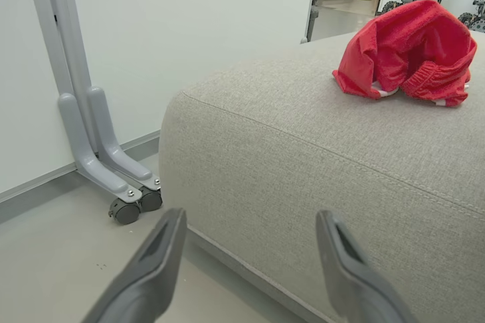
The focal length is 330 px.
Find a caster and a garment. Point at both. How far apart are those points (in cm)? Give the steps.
Caster: at (123, 211), depth ≈ 68.6 cm
Garment: at (410, 51), depth ≈ 37.6 cm
Difference in the image plane ≈ 48.7 cm
Depth difference = 68.6 - 37.6 = 31.0 cm
Distance = sqrt(difference in the image plane^2 + depth difference^2) = sqrt(48.7^2 + 31.0^2) = 57.7 cm
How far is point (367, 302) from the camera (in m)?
0.07
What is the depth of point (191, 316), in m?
0.54
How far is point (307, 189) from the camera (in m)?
0.36
